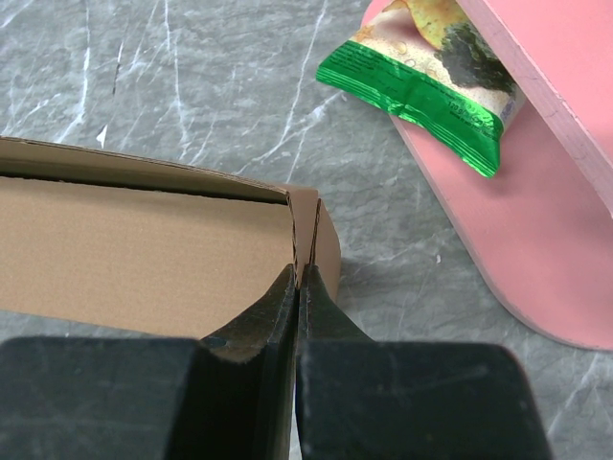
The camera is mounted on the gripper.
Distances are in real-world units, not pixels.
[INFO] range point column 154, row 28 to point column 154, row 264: 396 millimeters
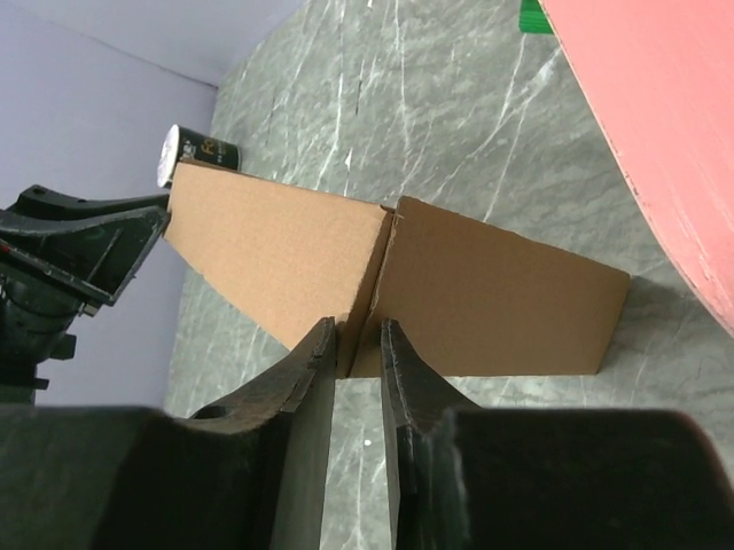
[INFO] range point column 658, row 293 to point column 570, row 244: 60 millimeters
